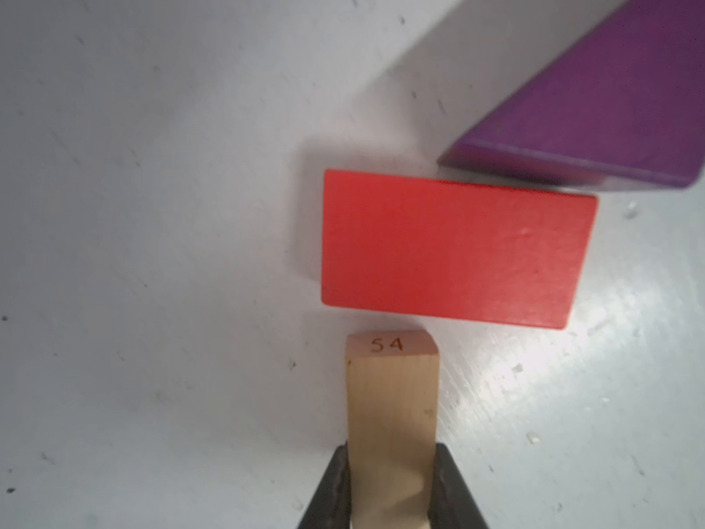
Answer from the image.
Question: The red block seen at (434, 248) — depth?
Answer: Approx. 66 millimeters

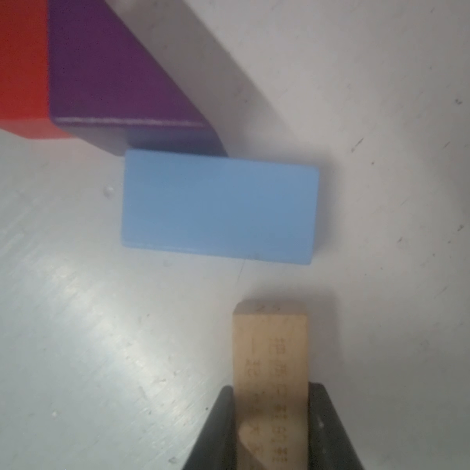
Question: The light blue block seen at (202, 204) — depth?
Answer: Approx. 78 millimeters

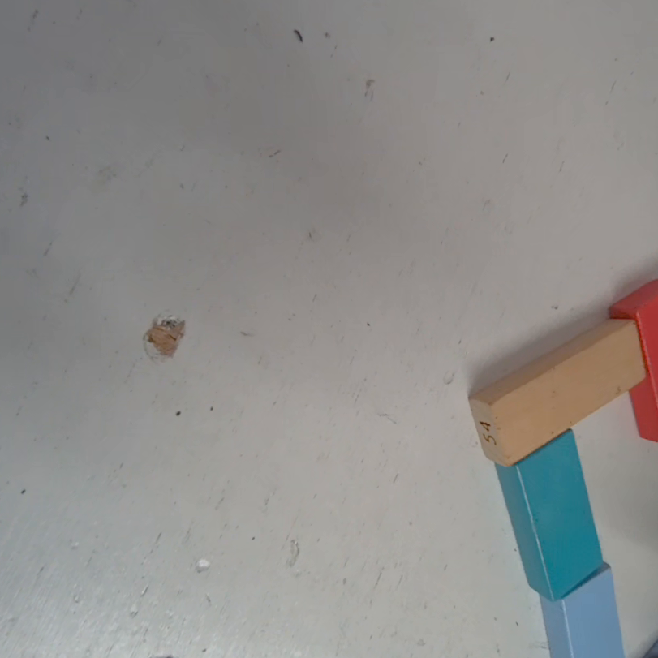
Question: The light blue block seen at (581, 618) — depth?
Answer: Approx. 231 millimeters

